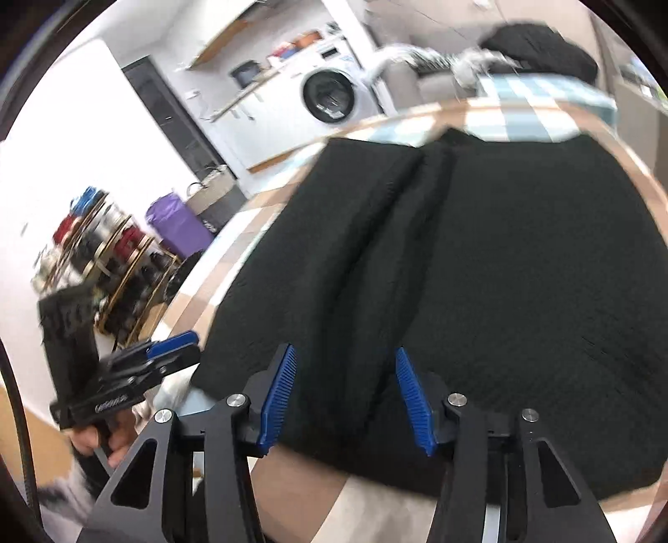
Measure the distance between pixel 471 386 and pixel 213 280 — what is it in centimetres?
37.5

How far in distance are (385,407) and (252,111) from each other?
3.051m

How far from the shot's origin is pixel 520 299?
131 mm

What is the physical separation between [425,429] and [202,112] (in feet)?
11.646

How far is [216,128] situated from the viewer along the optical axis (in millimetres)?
2464

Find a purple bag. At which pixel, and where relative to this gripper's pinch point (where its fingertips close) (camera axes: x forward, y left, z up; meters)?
(180, 226), offset (1.295, 1.111, 0.461)

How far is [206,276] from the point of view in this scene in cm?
38.4

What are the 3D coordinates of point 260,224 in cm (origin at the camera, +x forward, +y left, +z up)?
(40.4, 14.2, 10.8)

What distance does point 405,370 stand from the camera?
0.098 metres

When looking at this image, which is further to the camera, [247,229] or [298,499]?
[247,229]

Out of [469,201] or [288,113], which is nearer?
[469,201]

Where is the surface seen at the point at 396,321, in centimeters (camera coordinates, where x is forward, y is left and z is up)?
(15.5, -3.2, -2.0)

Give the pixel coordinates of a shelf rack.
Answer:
(105, 257)

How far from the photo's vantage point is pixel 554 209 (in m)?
0.148

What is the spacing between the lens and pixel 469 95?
3.586 feet

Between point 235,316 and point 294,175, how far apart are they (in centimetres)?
38.9

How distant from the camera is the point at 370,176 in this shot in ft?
0.751

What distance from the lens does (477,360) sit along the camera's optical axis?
0.125m

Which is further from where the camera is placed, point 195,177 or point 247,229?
point 195,177
